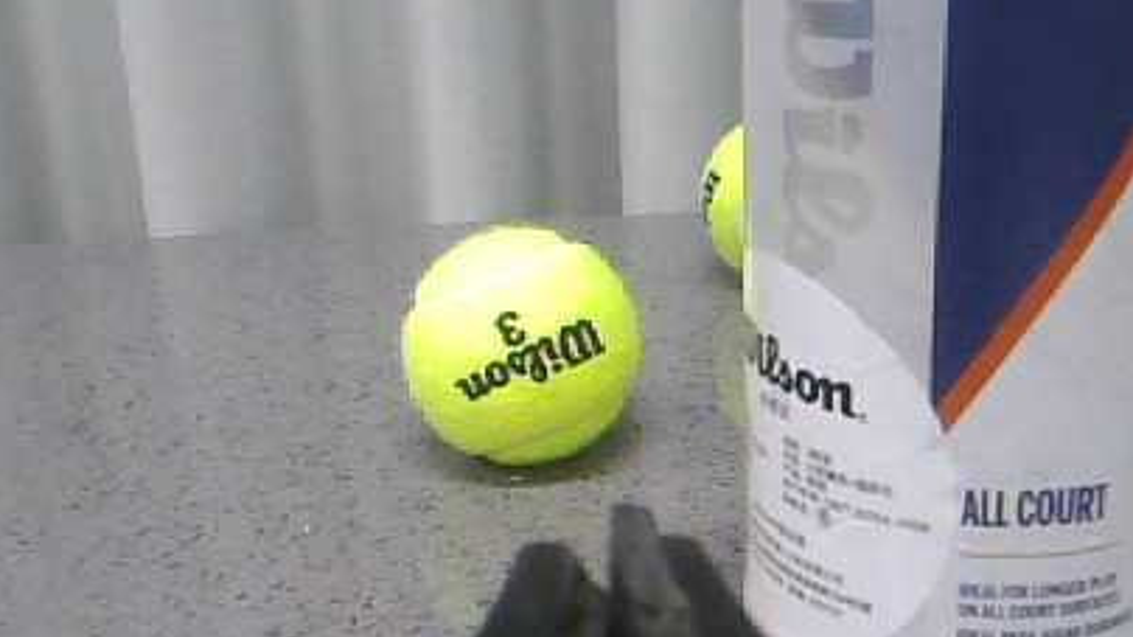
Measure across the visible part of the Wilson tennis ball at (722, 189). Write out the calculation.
Real span ≈ 4.8 cm
Opposite edges: (721, 256), (724, 135)
Span in the image = √((724 − 721)² + (256 − 135)²) = 121 px
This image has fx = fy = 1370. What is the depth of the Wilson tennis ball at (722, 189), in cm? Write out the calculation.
Distance from the camera = focal length × real span / span in the image = 1370 × 4.8 / 121 = 54.3 cm
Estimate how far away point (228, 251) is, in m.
0.638
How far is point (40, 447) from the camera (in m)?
0.427
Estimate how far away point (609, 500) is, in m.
0.373
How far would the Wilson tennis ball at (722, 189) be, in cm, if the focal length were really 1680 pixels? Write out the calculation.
Distance from the camera = focal length × real span / span in the image = 1680 × 4.8 / 121 = 66.6 cm
